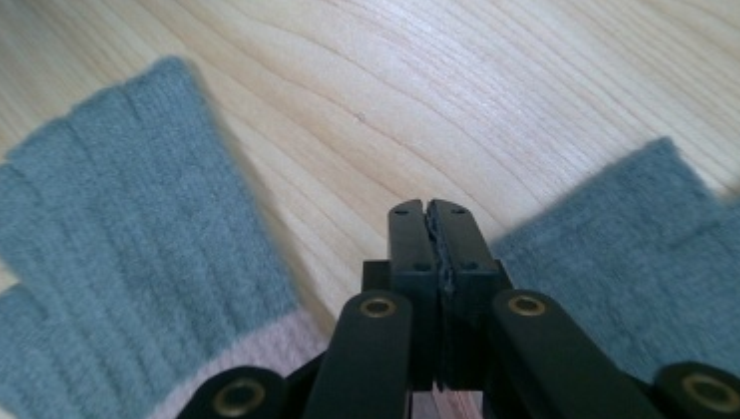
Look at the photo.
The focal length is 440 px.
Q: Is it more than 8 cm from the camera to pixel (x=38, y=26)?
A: yes
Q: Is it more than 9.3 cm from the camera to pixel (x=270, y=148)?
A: yes
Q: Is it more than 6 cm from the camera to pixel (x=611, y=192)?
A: yes
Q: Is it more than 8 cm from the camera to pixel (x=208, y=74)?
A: yes
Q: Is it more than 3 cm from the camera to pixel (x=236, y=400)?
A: yes
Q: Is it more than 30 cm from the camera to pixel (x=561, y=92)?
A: no
